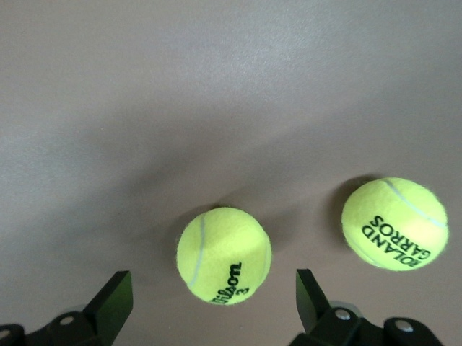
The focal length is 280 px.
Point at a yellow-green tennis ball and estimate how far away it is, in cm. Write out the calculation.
Location: (224, 251)
Edges: (190, 289), (257, 222)
Apparent size = sqrt((257 - 190)^2 + (289 - 222)^2) = 95 px
Actual size ≈ 6.5 cm
Depth = focal length * actual size / apparent size = 280 * 6.5 / 95 = 19.2 cm
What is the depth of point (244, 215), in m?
0.197
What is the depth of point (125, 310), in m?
0.141
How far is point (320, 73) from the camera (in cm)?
20.6
